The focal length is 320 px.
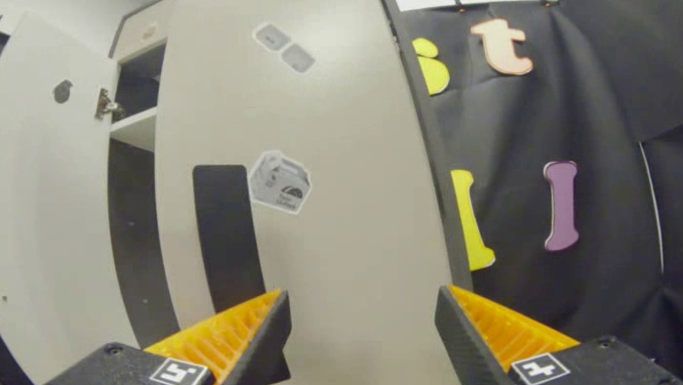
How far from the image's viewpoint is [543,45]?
804mm

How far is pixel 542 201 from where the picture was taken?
786mm

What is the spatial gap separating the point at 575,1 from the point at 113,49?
1416mm

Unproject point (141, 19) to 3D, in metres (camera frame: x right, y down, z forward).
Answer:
(-0.399, -0.372, 0.429)

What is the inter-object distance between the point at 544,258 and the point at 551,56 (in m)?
0.760

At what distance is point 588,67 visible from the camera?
73.7cm

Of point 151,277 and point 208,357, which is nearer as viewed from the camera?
point 208,357

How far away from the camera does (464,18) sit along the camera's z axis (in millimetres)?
908

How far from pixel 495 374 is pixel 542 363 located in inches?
0.61

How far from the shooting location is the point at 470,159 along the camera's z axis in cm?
84.7

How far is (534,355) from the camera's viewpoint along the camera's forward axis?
0.263 ft

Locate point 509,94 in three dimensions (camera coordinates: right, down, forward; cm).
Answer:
(52.1, -33.7, 82.2)

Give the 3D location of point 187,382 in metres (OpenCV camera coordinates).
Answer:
(-0.045, 0.064, 0.067)

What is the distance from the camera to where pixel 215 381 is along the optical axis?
7.7cm

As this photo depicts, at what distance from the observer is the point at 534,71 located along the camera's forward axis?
0.809 meters

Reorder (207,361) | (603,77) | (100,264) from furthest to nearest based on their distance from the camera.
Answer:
(603,77), (100,264), (207,361)

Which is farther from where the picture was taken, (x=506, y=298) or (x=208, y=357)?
(x=506, y=298)

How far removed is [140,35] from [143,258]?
1.543 ft

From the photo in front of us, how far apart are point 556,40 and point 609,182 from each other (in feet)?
1.949

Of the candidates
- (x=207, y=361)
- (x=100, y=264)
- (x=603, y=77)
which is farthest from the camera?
(x=603, y=77)

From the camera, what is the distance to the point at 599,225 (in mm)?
727

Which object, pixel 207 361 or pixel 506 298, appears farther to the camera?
pixel 506 298

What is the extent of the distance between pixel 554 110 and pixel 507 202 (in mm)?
374
